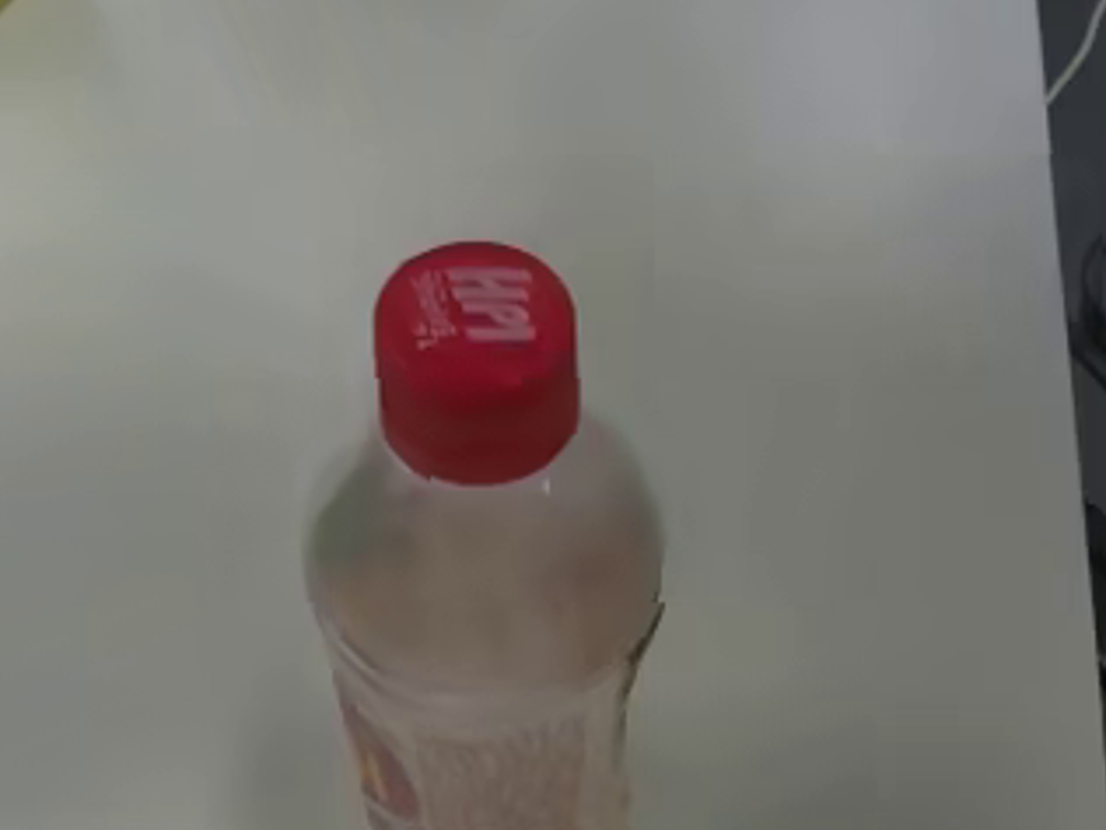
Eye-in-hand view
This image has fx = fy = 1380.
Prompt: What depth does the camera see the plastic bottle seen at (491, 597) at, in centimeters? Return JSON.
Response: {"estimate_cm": 22.9}

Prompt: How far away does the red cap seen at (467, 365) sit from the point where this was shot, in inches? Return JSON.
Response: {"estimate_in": 7.7}

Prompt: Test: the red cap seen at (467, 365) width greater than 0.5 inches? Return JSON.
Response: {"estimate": true}

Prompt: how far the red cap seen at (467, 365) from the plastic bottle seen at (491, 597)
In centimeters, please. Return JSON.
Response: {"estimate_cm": 4.7}

